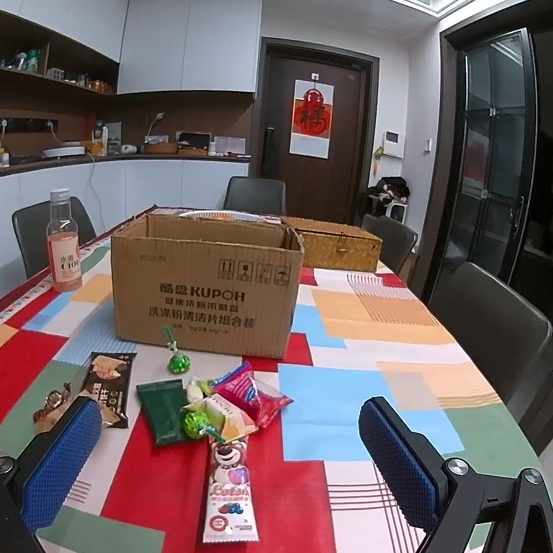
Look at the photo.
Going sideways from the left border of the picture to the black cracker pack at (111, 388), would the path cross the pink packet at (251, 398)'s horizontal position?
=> no
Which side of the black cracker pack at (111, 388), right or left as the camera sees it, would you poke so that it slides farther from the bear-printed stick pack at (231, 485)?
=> right
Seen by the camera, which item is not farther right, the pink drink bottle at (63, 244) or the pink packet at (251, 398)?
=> the pink drink bottle
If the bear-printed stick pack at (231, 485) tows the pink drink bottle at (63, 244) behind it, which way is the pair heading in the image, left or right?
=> right
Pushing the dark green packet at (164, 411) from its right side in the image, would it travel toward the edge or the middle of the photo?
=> the edge
